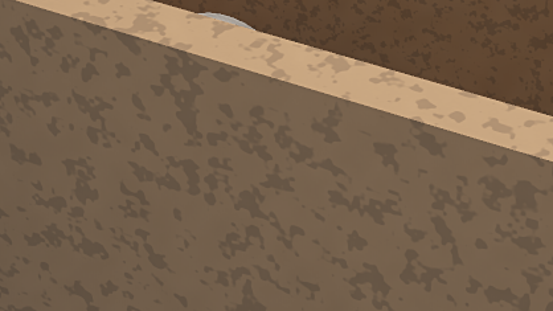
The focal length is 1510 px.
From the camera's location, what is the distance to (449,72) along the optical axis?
24.43 inches

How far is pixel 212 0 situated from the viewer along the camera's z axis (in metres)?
0.662

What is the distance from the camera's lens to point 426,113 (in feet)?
0.857

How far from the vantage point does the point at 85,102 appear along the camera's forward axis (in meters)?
0.298

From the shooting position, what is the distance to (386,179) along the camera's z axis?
270 millimetres

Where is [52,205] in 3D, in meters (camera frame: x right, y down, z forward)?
(-0.047, 0.010, 0.321)

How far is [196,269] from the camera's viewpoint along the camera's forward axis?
31.0cm

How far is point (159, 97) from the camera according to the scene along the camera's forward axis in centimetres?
28.7

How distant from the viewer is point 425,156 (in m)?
0.263

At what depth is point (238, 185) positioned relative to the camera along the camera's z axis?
0.952 feet
